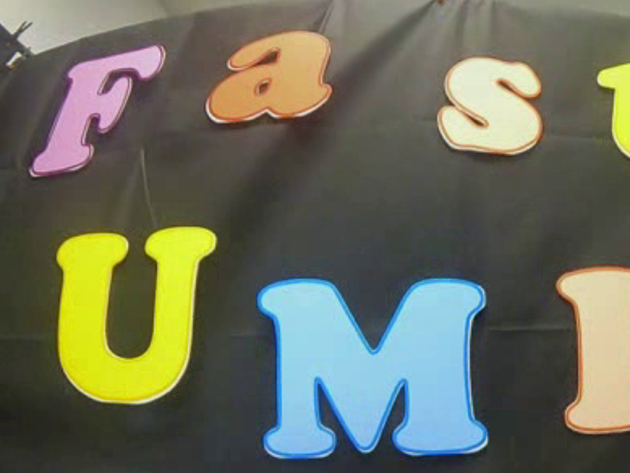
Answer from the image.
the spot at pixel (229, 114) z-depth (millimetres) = 913
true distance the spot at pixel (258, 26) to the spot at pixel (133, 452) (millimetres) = 869
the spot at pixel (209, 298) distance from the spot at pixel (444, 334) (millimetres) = 370
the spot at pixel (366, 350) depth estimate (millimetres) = 728
